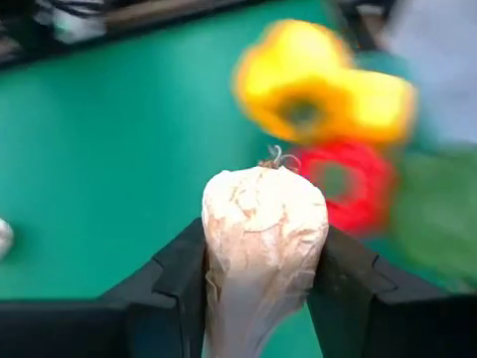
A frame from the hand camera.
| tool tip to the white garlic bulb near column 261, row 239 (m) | 0.03 |
